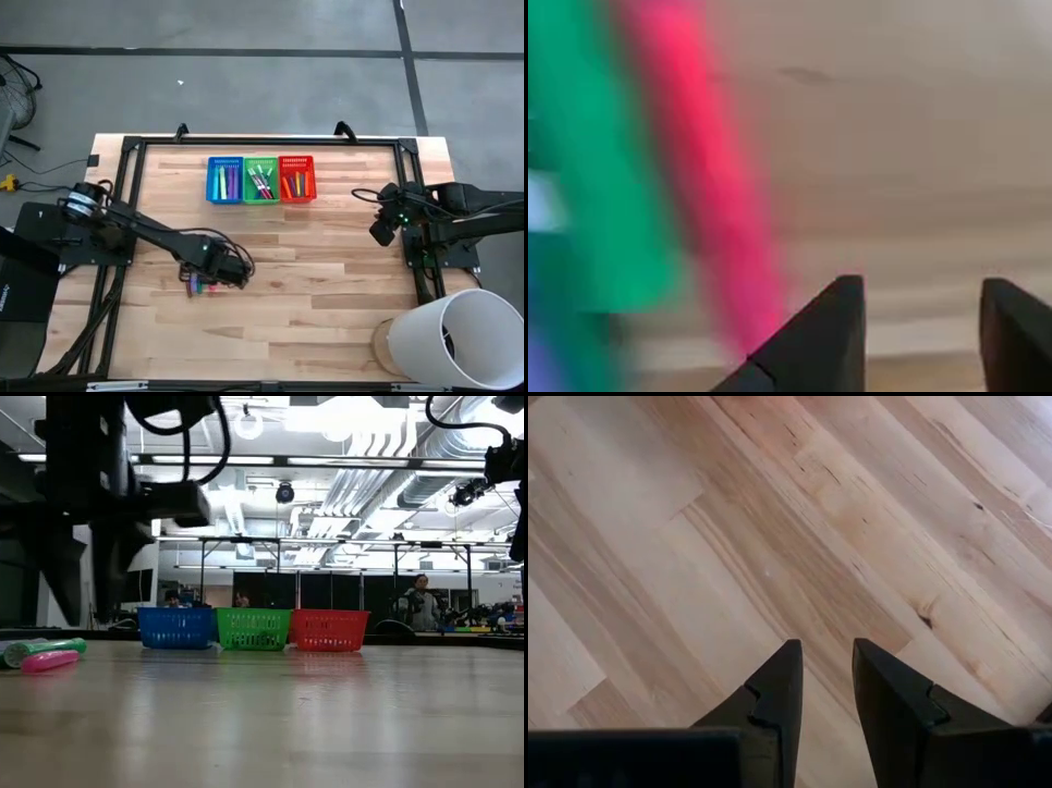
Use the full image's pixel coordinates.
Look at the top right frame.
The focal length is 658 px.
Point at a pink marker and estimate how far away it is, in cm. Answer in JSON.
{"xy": [702, 132], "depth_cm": 12.2}
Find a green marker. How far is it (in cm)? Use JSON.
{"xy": [553, 91], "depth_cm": 11.0}
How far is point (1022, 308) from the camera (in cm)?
9.3
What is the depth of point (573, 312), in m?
0.129
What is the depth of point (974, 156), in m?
0.137
